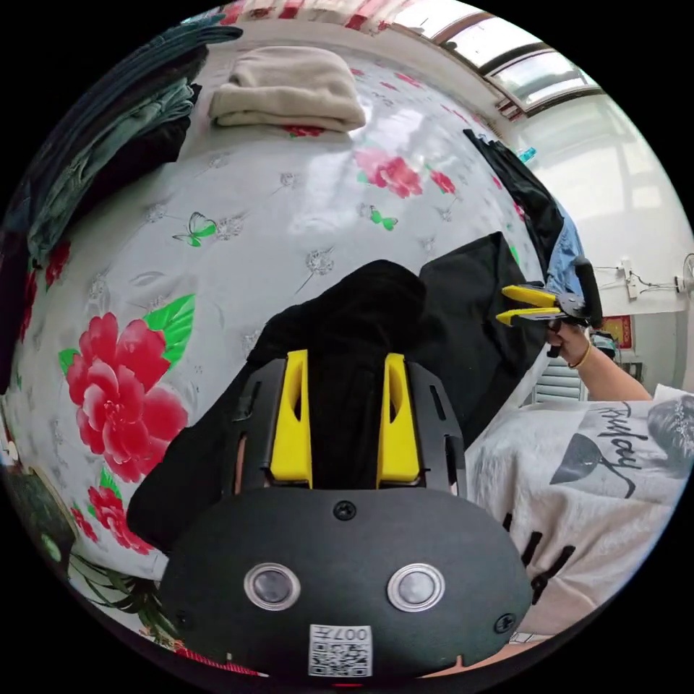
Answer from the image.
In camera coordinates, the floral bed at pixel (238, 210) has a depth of 7.2 in.
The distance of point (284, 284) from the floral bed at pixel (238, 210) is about 4.5 in.
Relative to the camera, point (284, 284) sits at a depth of 8.0 in.
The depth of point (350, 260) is 9.2 in.
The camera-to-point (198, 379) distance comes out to 6.6 in.
